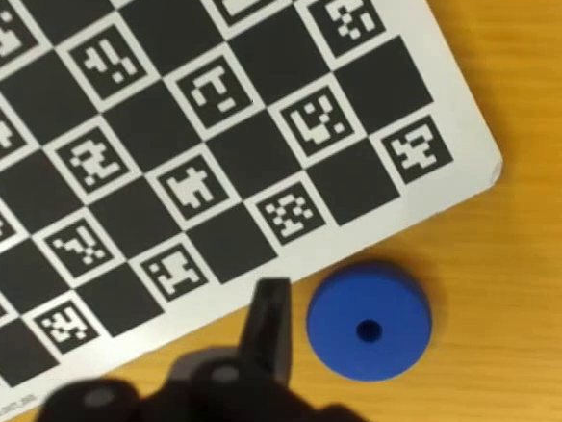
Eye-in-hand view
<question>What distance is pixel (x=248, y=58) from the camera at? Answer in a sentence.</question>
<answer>Seen from the camera, pixel (x=248, y=58) lies at a depth of 184 millimetres.</answer>
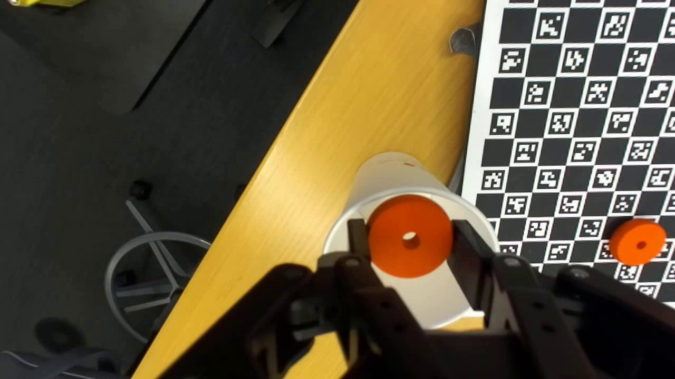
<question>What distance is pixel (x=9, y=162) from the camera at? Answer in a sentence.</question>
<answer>Seen from the camera, pixel (x=9, y=162) lies at a depth of 1393 millimetres.</answer>
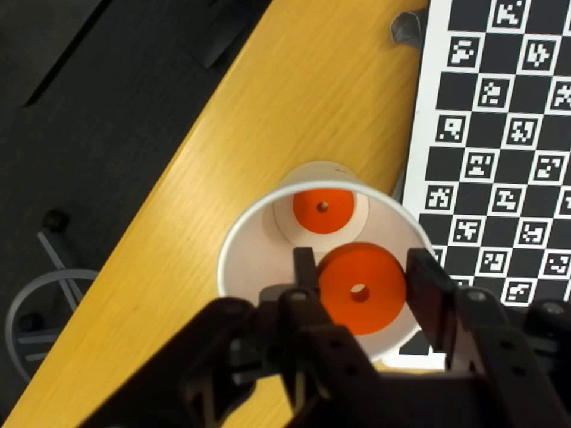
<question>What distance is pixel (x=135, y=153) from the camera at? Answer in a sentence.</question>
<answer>Seen from the camera, pixel (x=135, y=153) lies at a depth of 1310 millimetres.</answer>
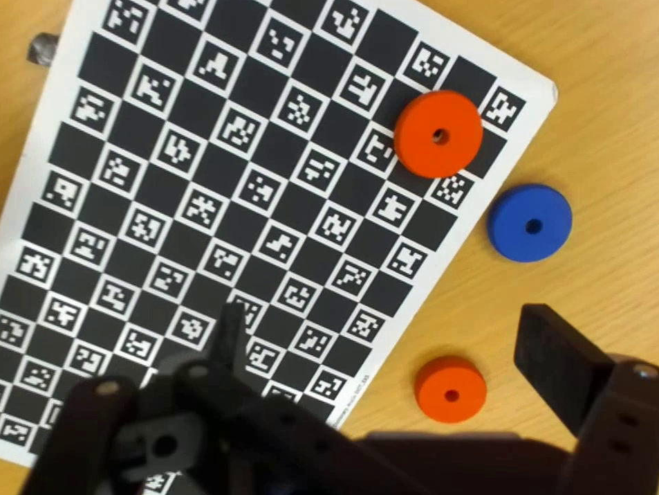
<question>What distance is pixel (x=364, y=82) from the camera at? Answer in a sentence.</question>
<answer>Seen from the camera, pixel (x=364, y=82) lies at a depth of 219 millimetres.</answer>
